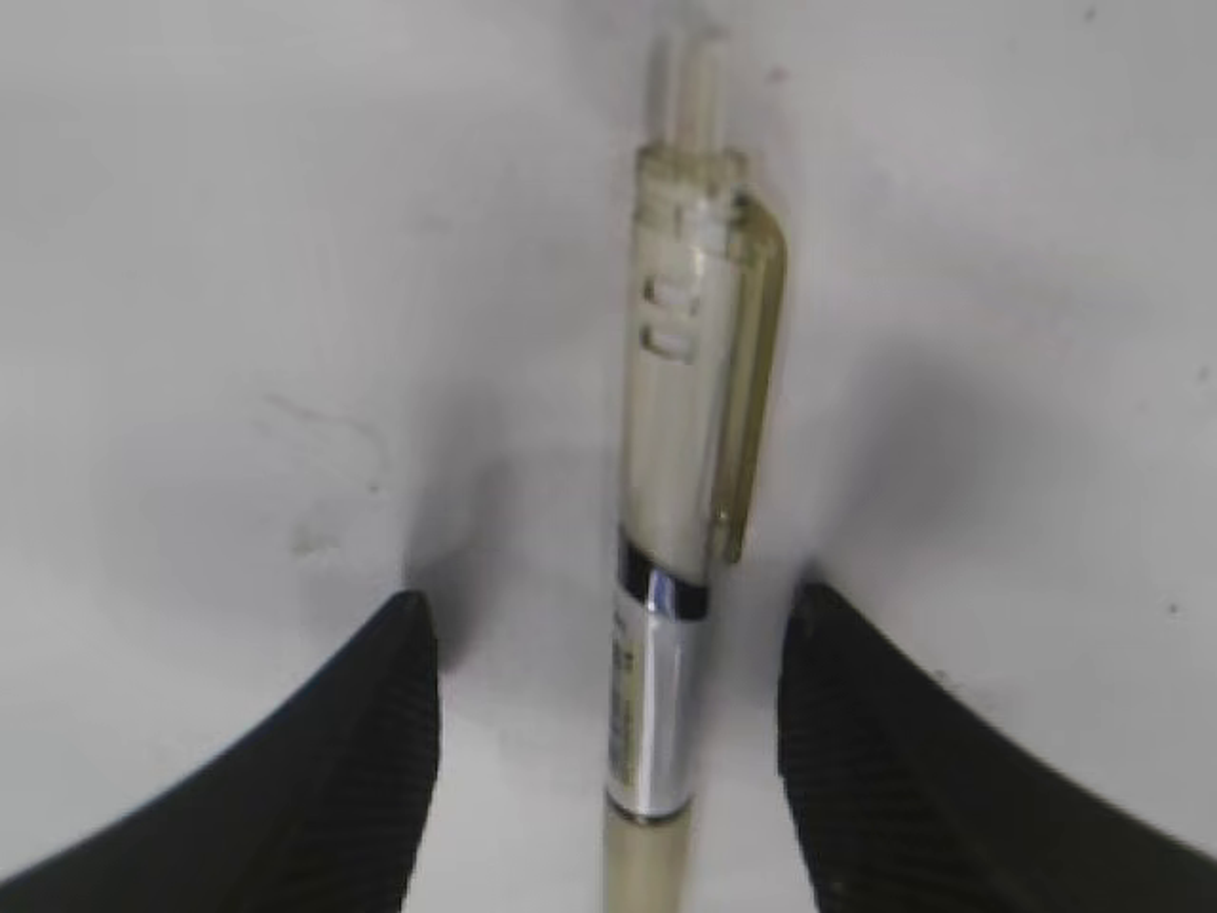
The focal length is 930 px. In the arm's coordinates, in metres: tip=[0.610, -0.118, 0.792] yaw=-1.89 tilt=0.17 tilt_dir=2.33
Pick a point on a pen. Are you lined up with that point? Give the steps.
Pen: pixel (670, 573)
Going straight down, the gripper lands at: (603, 616)
Gap right in the picture: about 0.008 m
Gap up in the picture: about 0.017 m
Picture right, in the arm's axes = (cos(yaw), sin(yaw)) = (cos(-1.89), sin(-1.89)) = (-0.314, -0.949)
Picture up, in the arm's axes = (-sin(yaw), cos(yaw)) = (0.949, -0.314)
Move = gap right * picture right + gap up * picture up = 0.008 * (-0.314, -0.949) + 0.017 * (0.949, -0.314) = (0.014, -0.013) m
Goal = tip + move = (0.610, -0.118) + (0.014, -0.013) = (0.624, -0.131) m
Distance to move = sqrt(0.014^2 + (-0.013)^2) = 0.019 m
Lined up (within 0.02 m)? 0.019 < 0.02, so yes
